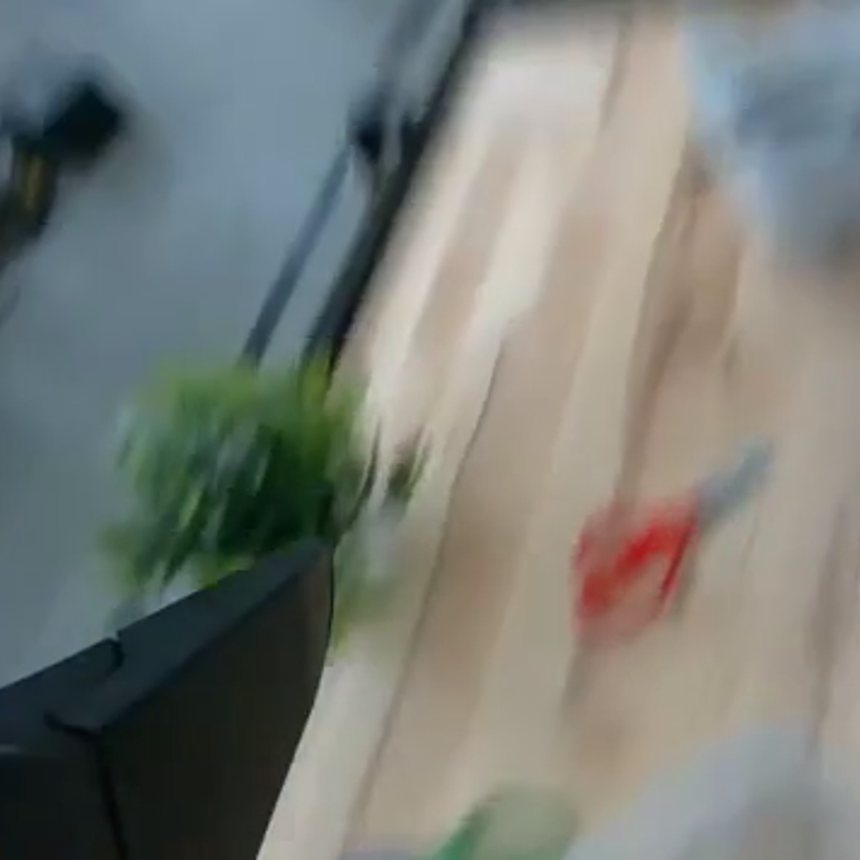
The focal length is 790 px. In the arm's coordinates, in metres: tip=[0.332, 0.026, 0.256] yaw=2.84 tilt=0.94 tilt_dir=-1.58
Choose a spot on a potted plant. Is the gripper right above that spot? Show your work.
Potted plant: at (254, 474)
Going straight down, the gripper lands at: (797, 783)
Offset right in the picture ~ -0.205 m
Offset up in the picture ~ 0.124 m
Picture right, in the arm's axes = (cos(yaw), sin(yaw)) = (cos(2.84), sin(2.84)) = (-0.955, 0.297)
Picture up, in the arm's axes = (-sin(yaw), cos(yaw)) = (-0.297, -0.955)
Move = offset right * picture right + offset up * picture up = -0.205 * (-0.955, 0.297) + 0.124 * (-0.297, -0.955) = (0.159, -0.179) m
New position = tip + move = (0.332, 0.026) + (0.159, -0.179) = (0.491, -0.153) m
Distance to move = sqrt(0.159**2 + (-0.179)**2) = 0.239 m
Lined up (within 0.02 m)? 0.239 >= 0.02, so no
